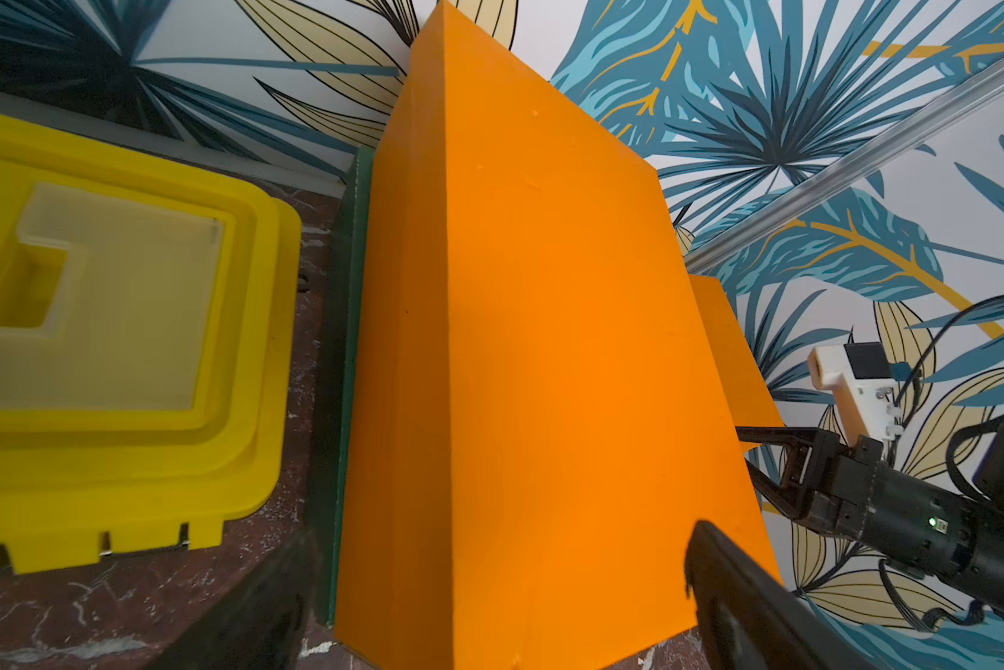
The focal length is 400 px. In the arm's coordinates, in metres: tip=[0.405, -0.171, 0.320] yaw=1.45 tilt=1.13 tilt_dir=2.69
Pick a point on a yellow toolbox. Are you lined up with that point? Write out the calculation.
Yellow toolbox: pixel (119, 263)
Spot straight below the gripper: (400, 550)
Gap right in the image ≈ -0.121 m
Gap up in the image ≈ 0.103 m
Image right, in the arm's axes = (cos(yaw), sin(yaw)) = (cos(1.45), sin(1.45)) = (0.121, 0.993)
Image up, in the arm's axes = (-sin(yaw), cos(yaw)) = (-0.993, 0.121)
Move = gap right · image right + gap up · image up = -0.121 · (0.121, 0.993) + 0.103 · (-0.993, 0.121) = (-0.117, -0.108) m
Target = tip + move = (0.405, -0.171) + (-0.117, -0.108) = (0.288, -0.279) m
Length of the move = √((-0.117)² + (-0.108)²) = 0.159 m
Lined up (within 0.02 m)? 0.159 ≥ 0.02, so no
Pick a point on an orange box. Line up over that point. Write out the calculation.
Orange box: pixel (545, 456)
Spot straight below the gripper: (400, 550)
Gap right in the image ≈ 0.067 m
Gap up in the image ≈ 0.038 m
Image right, in the arm's axes = (cos(yaw), sin(yaw)) = (cos(1.45), sin(1.45)) = (0.121, 0.993)
Image up, in the arm's axes = (-sin(yaw), cos(yaw)) = (-0.993, 0.121)
Move = gap right · image right + gap up · image up = 0.067 · (0.121, 0.993) + 0.038 · (-0.993, 0.121) = (-0.030, 0.071) m
Target = tip + move = (0.405, -0.171) + (-0.030, 0.071) = (0.375, -0.100) m
Length of the move = √((-0.030)² + 0.071²) = 0.077 m
Lined up before moving (within 0.02 m)? 0.077 ≥ 0.02, so no
